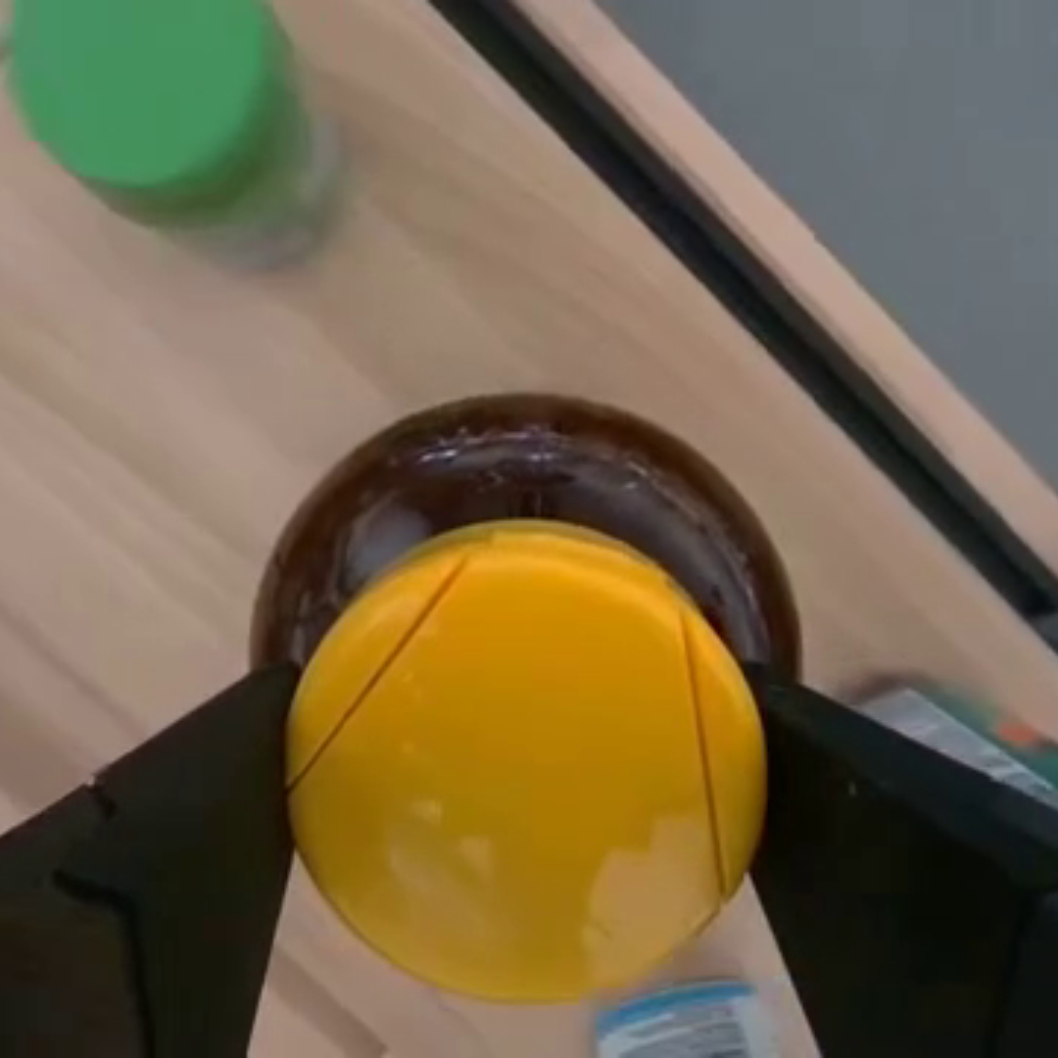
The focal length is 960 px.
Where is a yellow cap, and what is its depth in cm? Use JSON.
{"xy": [527, 739], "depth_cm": 8.9}
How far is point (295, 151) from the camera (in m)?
0.182
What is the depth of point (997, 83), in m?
1.066
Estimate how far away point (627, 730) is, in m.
0.088
